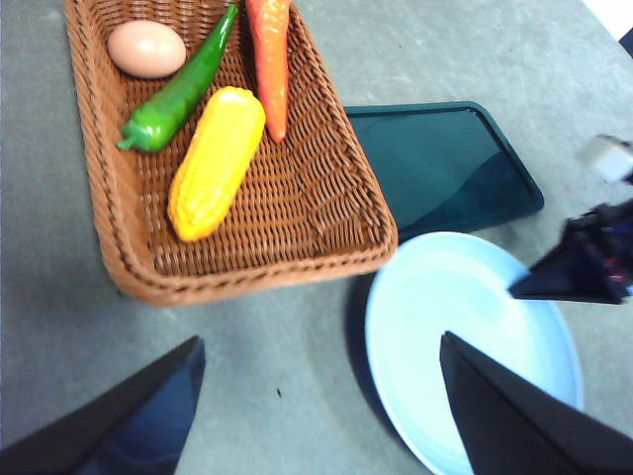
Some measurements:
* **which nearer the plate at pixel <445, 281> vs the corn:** the corn
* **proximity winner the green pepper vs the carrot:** the green pepper
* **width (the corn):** 4.2 cm
